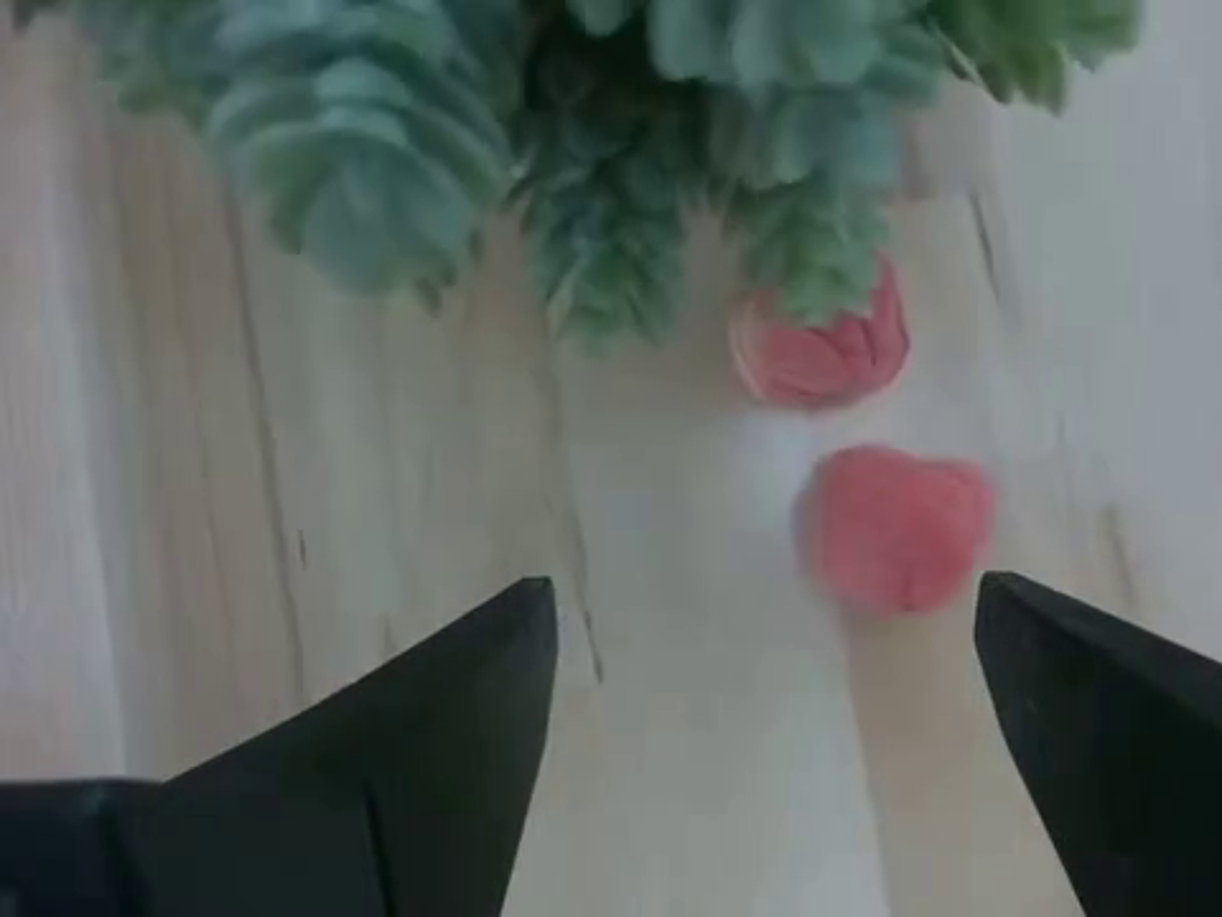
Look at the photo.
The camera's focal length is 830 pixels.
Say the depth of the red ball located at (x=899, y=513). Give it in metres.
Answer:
Approx. 0.145 metres
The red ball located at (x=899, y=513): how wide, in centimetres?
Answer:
Approx. 3.1 centimetres
